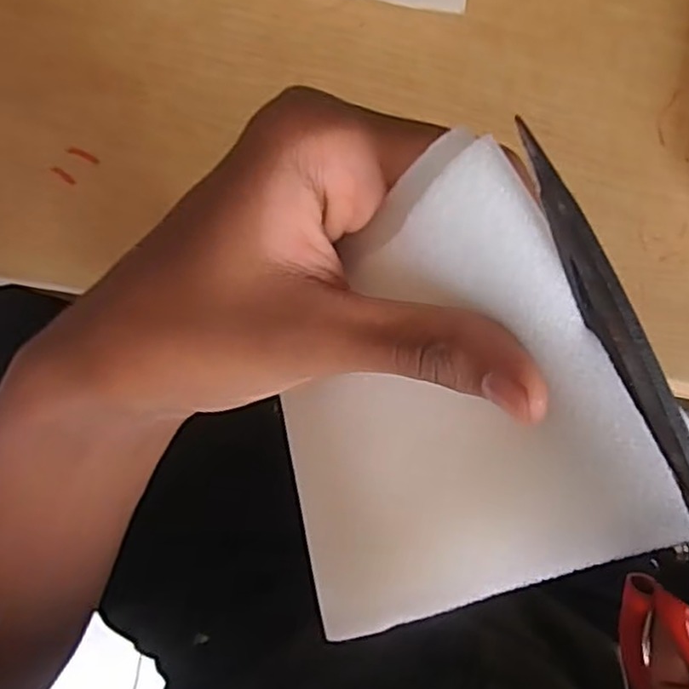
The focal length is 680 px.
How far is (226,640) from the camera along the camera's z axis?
0.481m

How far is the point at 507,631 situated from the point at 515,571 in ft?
0.915

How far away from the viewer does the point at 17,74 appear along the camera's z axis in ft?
1.260

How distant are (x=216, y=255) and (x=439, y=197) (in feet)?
0.175

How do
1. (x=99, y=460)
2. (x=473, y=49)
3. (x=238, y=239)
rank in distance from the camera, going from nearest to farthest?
1. (x=238, y=239)
2. (x=99, y=460)
3. (x=473, y=49)

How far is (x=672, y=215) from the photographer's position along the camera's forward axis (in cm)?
33.2

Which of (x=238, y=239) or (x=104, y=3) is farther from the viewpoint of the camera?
(x=104, y=3)

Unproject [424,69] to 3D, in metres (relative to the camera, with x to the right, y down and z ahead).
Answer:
(0.044, -0.134, 0.350)

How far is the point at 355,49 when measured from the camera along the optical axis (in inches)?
14.23

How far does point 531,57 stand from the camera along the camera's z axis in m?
0.348

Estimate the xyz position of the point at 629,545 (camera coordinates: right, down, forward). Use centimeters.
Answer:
(6.8, 4.8, 14.8)

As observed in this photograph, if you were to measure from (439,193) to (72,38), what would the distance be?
29.7cm

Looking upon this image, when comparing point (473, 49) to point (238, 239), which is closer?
point (238, 239)

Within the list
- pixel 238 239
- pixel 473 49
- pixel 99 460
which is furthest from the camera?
pixel 473 49

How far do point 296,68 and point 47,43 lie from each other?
0.375ft

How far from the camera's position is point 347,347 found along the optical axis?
0.165 m

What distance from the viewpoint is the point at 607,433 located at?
14.2 centimetres

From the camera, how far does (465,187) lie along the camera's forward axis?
14.2cm

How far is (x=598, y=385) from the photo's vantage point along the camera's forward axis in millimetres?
142

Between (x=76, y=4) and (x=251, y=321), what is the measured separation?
0.279 metres

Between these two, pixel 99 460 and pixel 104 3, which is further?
pixel 104 3

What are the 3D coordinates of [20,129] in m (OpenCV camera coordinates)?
(-0.142, -0.098, 0.383)

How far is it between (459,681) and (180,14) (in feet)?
1.237
